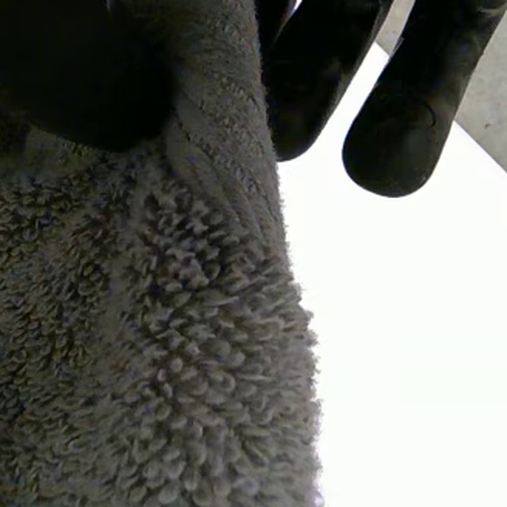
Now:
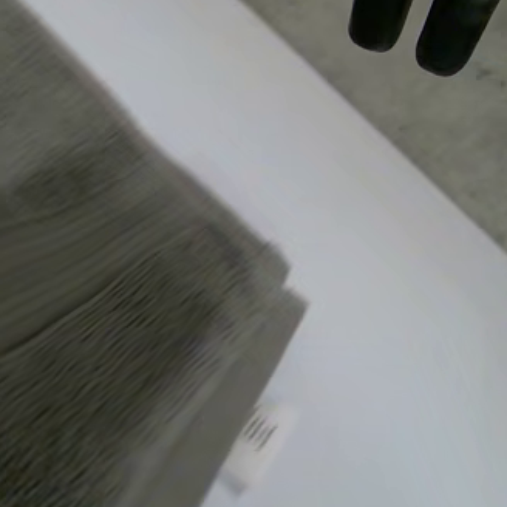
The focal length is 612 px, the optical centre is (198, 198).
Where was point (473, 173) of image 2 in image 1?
out of view
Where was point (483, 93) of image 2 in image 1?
out of view
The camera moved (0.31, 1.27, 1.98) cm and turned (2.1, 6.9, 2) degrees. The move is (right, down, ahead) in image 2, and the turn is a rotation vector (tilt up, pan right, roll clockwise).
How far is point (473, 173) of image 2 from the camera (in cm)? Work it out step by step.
Match in image 1: out of view, so can't triangulate
Depth by eye ≈ 60.1 cm
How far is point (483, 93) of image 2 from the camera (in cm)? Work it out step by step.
Match in image 1: out of view, so can't triangulate
Depth by eye ≈ 57.1 cm
